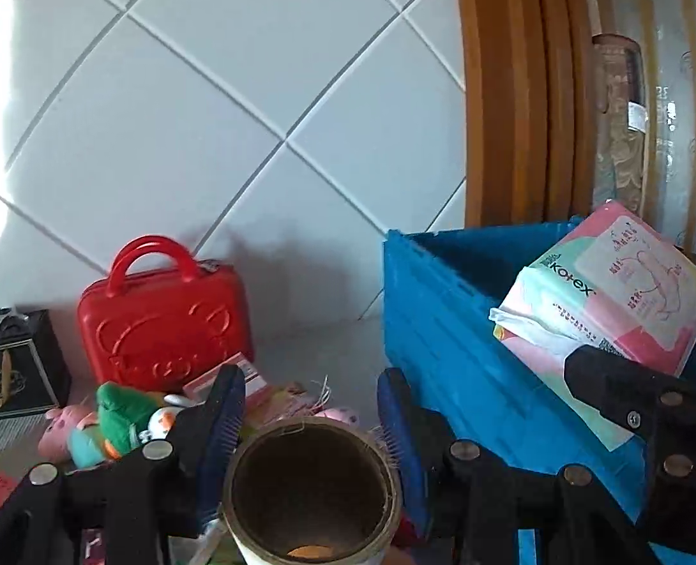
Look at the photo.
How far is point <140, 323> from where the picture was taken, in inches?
It's 22.3 in away.
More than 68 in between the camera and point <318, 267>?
No.
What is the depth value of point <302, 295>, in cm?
Its depth is about 88.6 cm.
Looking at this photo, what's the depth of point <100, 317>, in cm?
Estimated at 53.3 cm.
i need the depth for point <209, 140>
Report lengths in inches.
Maybe 26.5 in.
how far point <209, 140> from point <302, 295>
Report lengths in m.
About 0.400 m.
